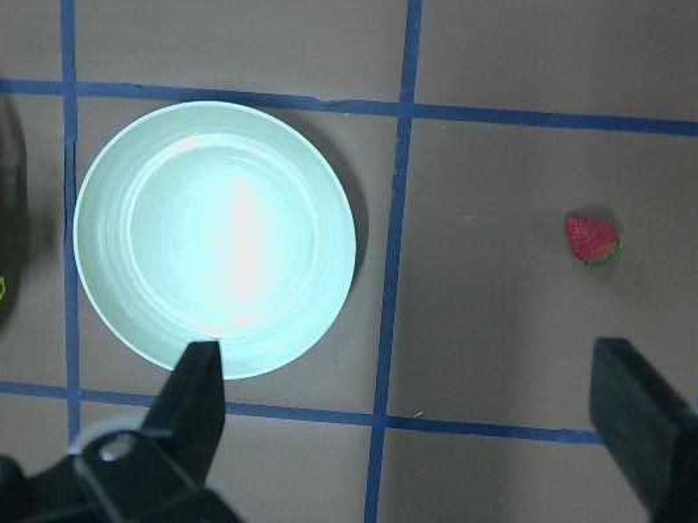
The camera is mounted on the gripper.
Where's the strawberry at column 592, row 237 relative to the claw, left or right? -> right
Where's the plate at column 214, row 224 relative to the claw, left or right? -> left
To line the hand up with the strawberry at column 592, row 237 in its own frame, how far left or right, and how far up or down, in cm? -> right 13.7 and down 3.4
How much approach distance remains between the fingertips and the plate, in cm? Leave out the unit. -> 27.7
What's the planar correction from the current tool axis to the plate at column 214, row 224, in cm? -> left 12.2 and down 3.3
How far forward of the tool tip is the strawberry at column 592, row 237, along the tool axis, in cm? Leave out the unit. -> 25.3
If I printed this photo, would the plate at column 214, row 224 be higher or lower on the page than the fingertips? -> higher
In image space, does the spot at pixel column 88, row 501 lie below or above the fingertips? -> below
